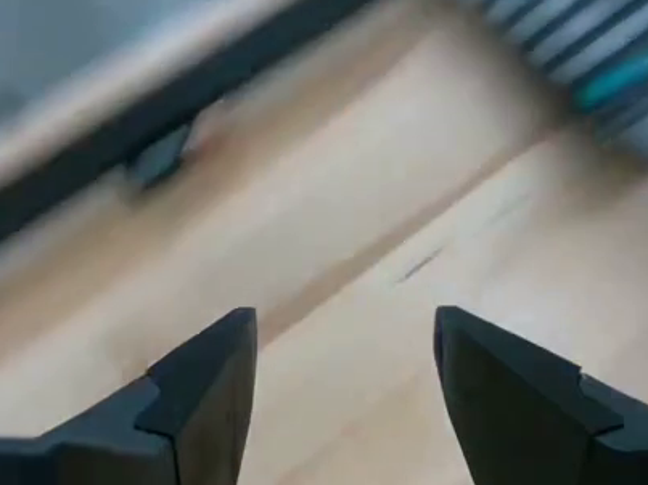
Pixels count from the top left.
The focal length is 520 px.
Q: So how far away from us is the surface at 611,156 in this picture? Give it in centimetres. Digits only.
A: 25.0
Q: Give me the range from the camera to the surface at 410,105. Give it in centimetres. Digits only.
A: 24.9
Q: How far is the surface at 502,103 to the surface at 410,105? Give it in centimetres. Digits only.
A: 4.5
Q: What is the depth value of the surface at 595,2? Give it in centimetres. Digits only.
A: 24.0
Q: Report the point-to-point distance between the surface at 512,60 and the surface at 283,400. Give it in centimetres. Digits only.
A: 18.9
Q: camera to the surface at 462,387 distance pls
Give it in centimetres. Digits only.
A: 9.3
